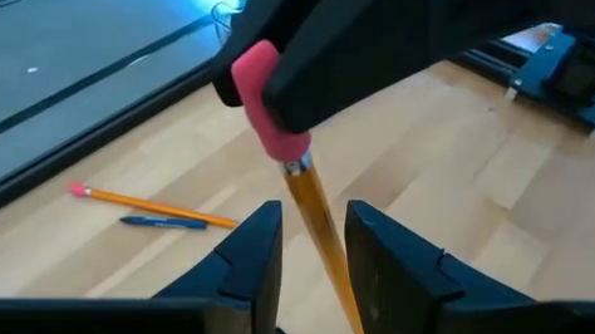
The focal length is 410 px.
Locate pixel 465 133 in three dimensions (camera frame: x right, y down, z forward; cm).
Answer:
(20.5, -4.1, 51.0)

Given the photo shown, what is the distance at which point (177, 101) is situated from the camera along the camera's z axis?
52.3 cm

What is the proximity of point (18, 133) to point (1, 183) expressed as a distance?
1639 mm

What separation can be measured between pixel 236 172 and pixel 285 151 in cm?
37.8

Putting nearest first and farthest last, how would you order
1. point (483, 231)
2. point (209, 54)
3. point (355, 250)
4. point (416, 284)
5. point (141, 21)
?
point (416, 284) < point (355, 250) < point (483, 231) < point (209, 54) < point (141, 21)

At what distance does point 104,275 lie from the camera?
36.7 cm

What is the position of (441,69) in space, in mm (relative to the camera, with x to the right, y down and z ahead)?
(206, -141, 593)

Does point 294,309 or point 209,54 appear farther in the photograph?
point 209,54

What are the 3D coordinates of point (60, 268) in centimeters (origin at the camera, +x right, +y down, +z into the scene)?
(-22.2, 9.5, 36.9)

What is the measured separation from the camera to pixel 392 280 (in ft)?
0.247

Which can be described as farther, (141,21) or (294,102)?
(141,21)

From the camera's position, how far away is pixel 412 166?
0.472 meters

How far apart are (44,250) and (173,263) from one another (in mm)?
127

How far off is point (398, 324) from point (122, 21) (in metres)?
2.663

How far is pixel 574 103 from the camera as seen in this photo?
0.519 meters

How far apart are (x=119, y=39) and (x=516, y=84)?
221.3 cm

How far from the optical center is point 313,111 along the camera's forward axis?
76 mm

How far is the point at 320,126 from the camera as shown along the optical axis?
50.6 cm

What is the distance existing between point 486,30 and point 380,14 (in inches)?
1.34

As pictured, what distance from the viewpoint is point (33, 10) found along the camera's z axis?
238.9 centimetres

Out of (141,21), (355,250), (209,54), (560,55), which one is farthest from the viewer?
(141,21)

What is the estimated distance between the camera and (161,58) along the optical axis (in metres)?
2.140

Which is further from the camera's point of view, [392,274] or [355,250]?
[355,250]
